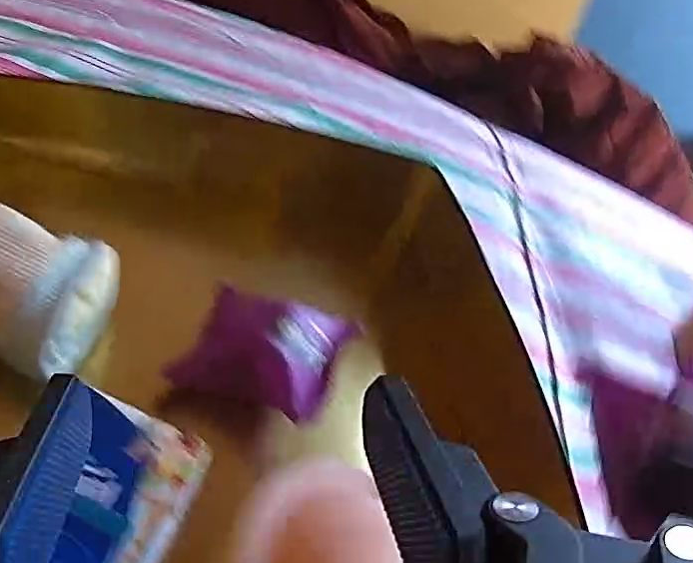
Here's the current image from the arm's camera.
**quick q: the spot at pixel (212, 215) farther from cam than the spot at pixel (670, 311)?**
no

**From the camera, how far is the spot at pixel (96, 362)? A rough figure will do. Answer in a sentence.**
I'd say 226 mm.

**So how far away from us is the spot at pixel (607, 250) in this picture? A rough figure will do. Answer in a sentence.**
Its depth is about 475 mm.

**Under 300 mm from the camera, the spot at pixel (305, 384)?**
yes

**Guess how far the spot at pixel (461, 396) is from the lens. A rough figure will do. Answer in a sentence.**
I'd estimate 279 mm.

